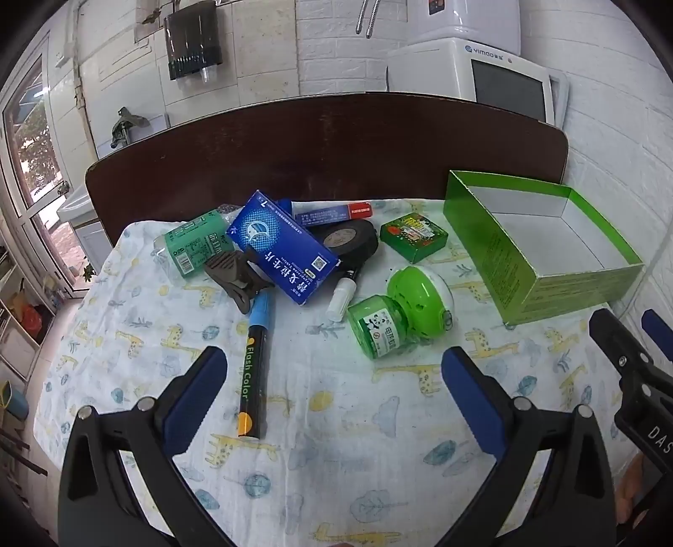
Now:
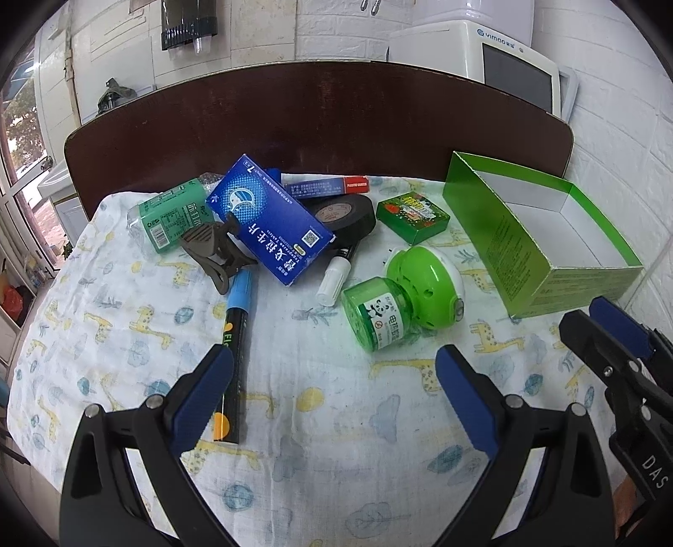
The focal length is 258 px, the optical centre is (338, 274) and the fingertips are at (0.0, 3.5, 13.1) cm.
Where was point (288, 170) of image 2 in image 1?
[298, 198]
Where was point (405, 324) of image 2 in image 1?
[401, 335]
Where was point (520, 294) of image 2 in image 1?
[512, 302]
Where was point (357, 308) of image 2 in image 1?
[358, 322]
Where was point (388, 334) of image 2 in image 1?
[386, 343]
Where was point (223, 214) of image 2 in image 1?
[242, 244]
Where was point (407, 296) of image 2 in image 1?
[402, 311]
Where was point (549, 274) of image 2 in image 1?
[536, 282]
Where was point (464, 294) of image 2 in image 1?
[453, 306]
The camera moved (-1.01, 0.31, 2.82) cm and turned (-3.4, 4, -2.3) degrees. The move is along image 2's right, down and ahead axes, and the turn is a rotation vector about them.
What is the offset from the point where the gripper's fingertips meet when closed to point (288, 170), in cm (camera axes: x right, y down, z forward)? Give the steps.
In image 1: (298, 198)
Lens distortion: small
Without the rotation = (298, 198) rotated by (3.4, -4, 2.3) degrees = (282, 178)
Disparity in y = 178 − 170 = 8 px, too small to triangulate
Depth ≈ 28.9 cm
Right of the camera ≈ -6.0 cm
Down from the camera ≈ -12.6 cm
From the fingertips = (right, down, depth) − fingertips = (-6.0, -12.6, 28.9) − (0.0, 3.5, 13.1) = (-6.0, -16.1, 15.8) cm
Would the fingertips close on that exact spot? no
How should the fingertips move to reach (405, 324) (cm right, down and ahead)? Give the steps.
In image 1: (401, 335)
Lens distortion: small
Without the rotation = (401, 335) rotated by (3.4, -4, 2.3) degrees = (379, 320)
Disparity in x = 379 − 405 = -26 px
Pixels from centre = 379 − 338 = 41 px
Depth = (focal length × move right − pixels from centre × move ahead) ÷ disparity = (258 × (-1.01) − 41 × 2.82) ÷ (-26) = (-260.58 − 115.62) ÷ (-26) = -376.2 ÷ (-26) = 14.5 cm
Right of the camera ≈ 3.9 cm
Down from the camera ≈ 2.9 cm
From the fingertips = (right, down, depth) − fingertips = (3.9, 2.9, 14.5) − (0.0, 3.5, 13.1) = (3.9, -0.6, 1.4) cm
Would the fingertips close on that exact spot? no
